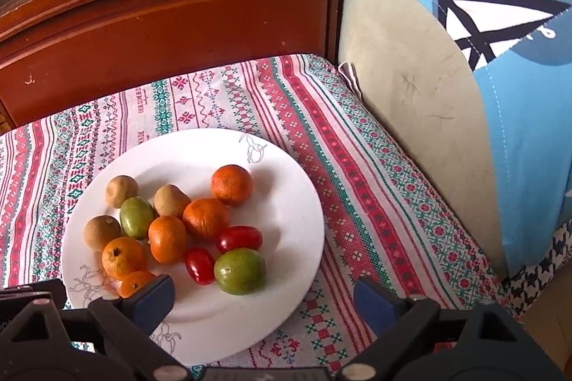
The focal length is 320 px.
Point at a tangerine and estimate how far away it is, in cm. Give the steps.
Pixel: (204, 217)
Edges: (189, 232), (222, 202)
Apparent size = sqrt((222 - 189)**2 + (232 - 202)**2) = 45 px
Physical size ~ 3.1 cm
Distance = focal length * physical size / apparent size = 320 * 3.1 / 45 = 22.0 cm
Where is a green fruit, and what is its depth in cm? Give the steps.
Pixel: (238, 269)
Edges: (213, 271), (265, 271)
Apparent size = 265 - 213 = 52 px
Physical size ~ 3.2 cm
Distance = focal length * physical size / apparent size = 320 * 3.2 / 52 = 19.7 cm
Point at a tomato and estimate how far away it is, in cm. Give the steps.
Pixel: (236, 236)
Edges: (216, 240), (262, 236)
Apparent size = sqrt((262 - 216)**2 + (240 - 236)**2) = 46 px
Physical size ~ 3.1 cm
Distance = focal length * physical size / apparent size = 320 * 3.1 / 46 = 21.6 cm
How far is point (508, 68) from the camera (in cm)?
13.6
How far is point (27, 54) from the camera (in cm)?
26.5
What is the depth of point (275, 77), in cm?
35.5
